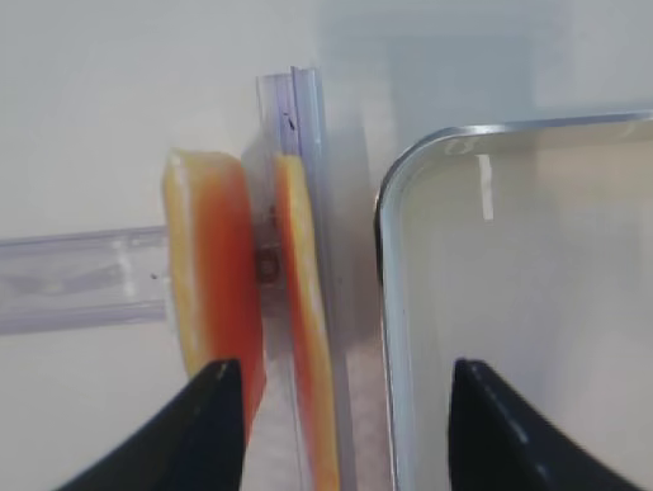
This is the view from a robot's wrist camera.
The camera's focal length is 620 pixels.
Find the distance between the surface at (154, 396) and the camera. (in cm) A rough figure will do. 25 centimeters
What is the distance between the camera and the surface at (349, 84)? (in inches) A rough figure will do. 9 inches
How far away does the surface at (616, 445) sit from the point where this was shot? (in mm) 246 millimeters
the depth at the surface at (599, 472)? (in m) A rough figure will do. 0.08 meters
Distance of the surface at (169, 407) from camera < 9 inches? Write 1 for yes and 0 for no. 1
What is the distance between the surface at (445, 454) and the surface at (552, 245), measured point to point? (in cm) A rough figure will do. 9 centimeters
